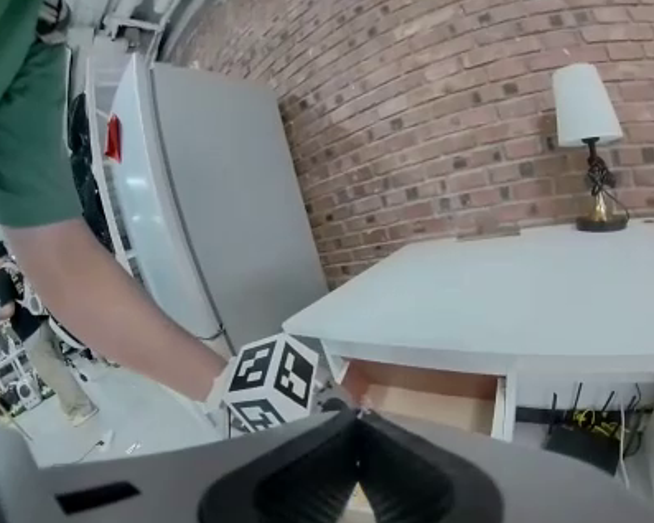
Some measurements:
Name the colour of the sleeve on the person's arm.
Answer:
Green
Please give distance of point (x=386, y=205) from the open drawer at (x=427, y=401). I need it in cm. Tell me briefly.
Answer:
Best guess: 65.2 centimetres.
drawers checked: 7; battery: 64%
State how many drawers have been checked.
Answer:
7 drawers
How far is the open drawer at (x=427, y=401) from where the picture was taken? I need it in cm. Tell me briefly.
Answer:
About 40.2 centimetres.
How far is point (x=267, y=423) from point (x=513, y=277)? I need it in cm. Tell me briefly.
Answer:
approx 37.8 centimetres
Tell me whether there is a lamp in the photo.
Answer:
Yes, there is.
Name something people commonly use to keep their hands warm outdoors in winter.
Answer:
Gloves
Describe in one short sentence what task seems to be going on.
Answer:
Someone seems to be using a gripper to open or close a desk drawer.
